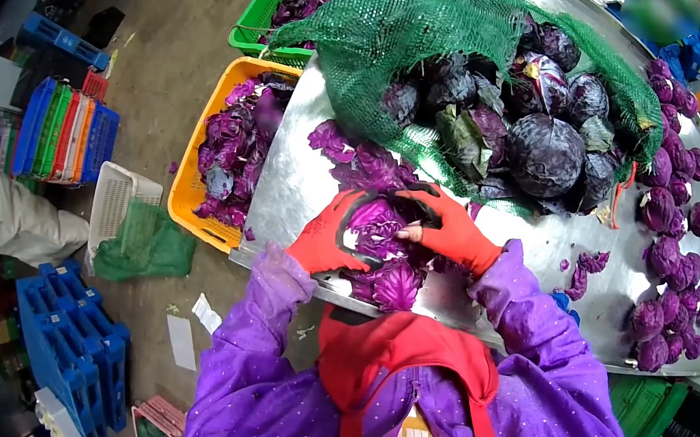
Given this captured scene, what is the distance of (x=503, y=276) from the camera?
30.1cm

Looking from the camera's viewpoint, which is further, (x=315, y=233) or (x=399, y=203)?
(x=399, y=203)

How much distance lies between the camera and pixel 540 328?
0.859 ft

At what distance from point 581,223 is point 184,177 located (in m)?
1.113

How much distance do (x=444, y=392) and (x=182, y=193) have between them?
35.84 inches

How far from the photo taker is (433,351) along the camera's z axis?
9.74 inches

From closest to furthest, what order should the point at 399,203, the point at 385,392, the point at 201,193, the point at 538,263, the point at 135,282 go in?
the point at 385,392 → the point at 399,203 → the point at 538,263 → the point at 201,193 → the point at 135,282

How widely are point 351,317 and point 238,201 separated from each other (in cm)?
56.6

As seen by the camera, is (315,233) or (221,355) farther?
(315,233)

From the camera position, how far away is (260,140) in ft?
2.542

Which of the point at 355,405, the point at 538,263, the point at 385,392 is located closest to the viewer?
the point at 355,405

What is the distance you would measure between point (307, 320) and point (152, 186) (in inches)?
43.02

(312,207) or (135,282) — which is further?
(135,282)

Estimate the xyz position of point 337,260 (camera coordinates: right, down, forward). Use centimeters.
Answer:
(-1.7, 5.7, 37.8)

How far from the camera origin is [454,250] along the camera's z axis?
1.129ft

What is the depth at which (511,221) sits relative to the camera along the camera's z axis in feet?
1.610

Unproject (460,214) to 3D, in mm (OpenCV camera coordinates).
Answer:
(149, -7, 357)

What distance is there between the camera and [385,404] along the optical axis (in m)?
0.208

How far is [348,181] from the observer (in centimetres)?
47.9

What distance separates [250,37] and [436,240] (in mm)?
866

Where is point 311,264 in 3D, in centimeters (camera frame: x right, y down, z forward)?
(-5.3, 6.2, 37.3)

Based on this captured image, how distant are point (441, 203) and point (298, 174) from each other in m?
0.284

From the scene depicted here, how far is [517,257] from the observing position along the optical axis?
30.9 cm
